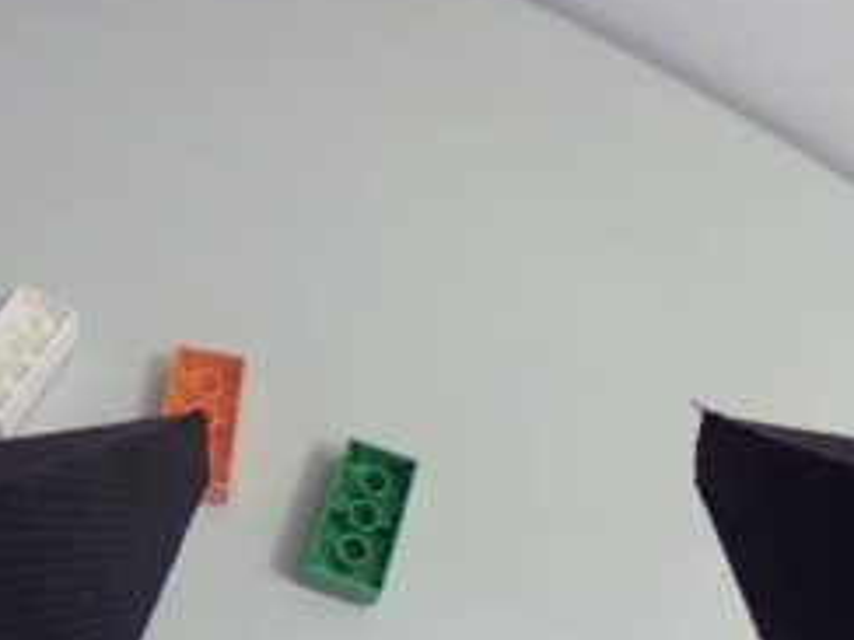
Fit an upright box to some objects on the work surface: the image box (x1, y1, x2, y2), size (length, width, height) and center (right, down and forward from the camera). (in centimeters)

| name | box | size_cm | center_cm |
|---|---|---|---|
| green toy brick | [301, 441, 416, 605] | [6.6, 3.3, 2.3] | [-2.8, 8.5, 31.8] |

